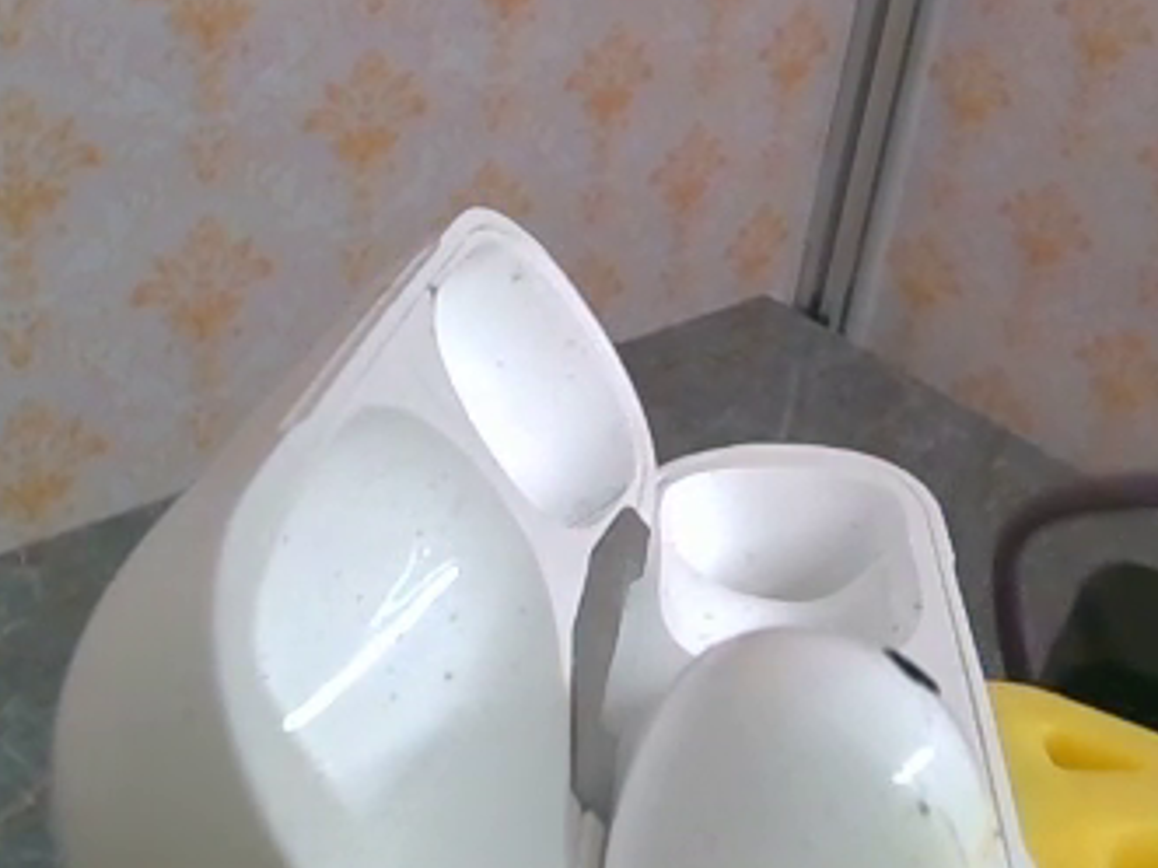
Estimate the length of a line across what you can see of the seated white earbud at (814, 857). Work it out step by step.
Real size ≈ 1.6 cm
Opposite edges: (606, 857), (998, 857)
Size in the image = 998 − 606 = 392 px
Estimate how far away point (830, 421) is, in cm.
73.8
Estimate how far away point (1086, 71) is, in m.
0.76
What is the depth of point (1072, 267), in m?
0.79
